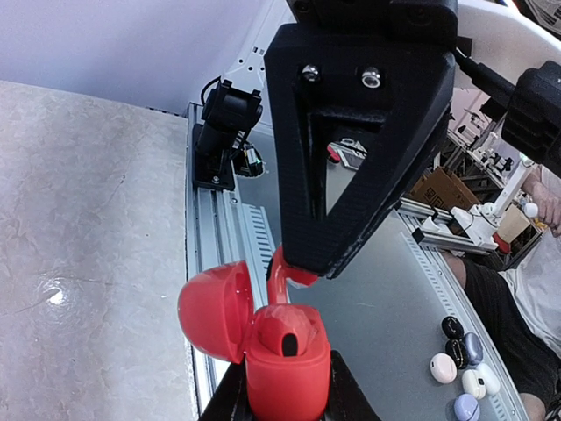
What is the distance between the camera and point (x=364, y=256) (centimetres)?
52.8 centimetres
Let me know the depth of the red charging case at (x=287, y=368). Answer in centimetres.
6.0 centimetres
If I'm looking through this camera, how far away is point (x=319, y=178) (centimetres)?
10.5 centimetres
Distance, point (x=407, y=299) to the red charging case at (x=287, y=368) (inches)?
19.4 inches
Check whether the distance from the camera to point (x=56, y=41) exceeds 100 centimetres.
No
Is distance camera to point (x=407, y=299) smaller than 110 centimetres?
Yes
